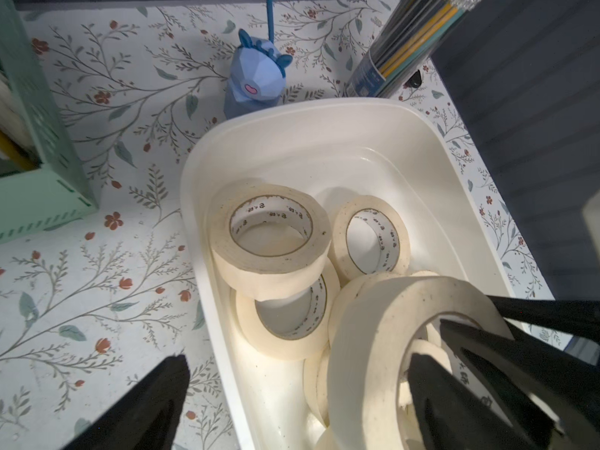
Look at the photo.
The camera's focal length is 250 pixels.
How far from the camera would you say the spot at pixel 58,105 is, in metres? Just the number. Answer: 0.254
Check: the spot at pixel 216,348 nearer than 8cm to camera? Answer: No.
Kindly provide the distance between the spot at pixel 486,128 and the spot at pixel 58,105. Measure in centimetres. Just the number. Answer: 69.3
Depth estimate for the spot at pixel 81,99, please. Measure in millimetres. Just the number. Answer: 263
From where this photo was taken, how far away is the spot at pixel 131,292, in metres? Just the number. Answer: 0.243
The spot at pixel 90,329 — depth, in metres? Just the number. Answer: 0.226
